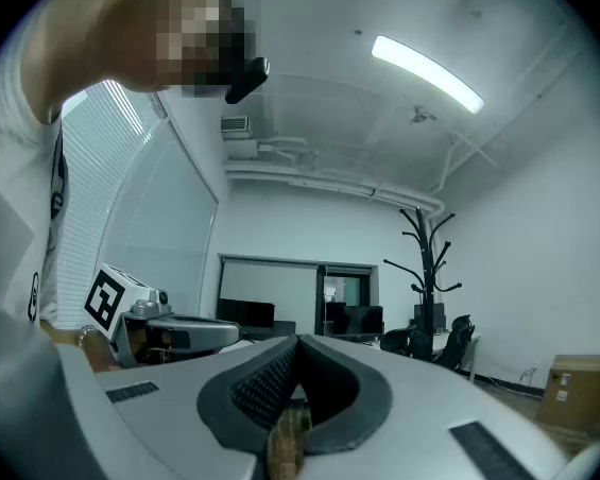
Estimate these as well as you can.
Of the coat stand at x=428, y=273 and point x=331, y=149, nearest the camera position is the coat stand at x=428, y=273.
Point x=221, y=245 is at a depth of 6.7 feet.
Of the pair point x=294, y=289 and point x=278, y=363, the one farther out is point x=294, y=289.
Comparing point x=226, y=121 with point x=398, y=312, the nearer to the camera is point x=226, y=121.
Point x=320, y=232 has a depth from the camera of 7.4 feet.
